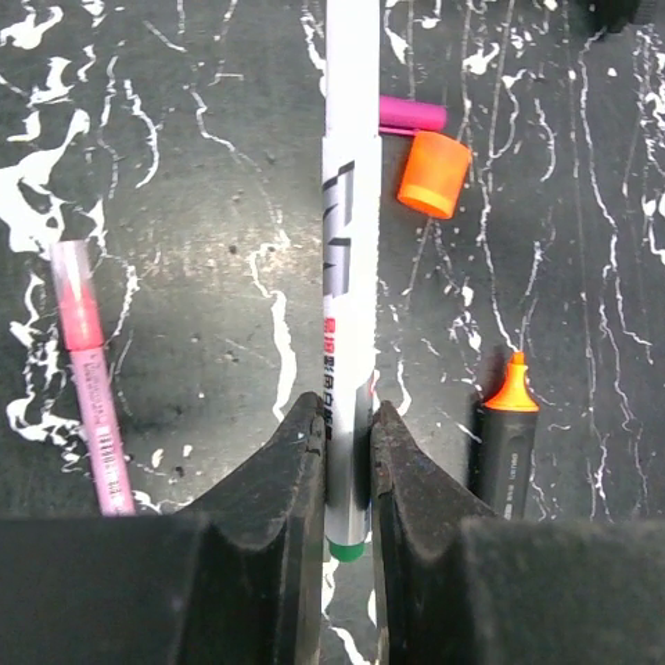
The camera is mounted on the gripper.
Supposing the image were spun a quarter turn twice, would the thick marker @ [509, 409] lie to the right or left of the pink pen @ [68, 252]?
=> left
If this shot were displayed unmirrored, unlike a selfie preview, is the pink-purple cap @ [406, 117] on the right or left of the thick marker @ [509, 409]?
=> left
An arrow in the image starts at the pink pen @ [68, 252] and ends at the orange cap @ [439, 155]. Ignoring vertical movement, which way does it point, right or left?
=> right
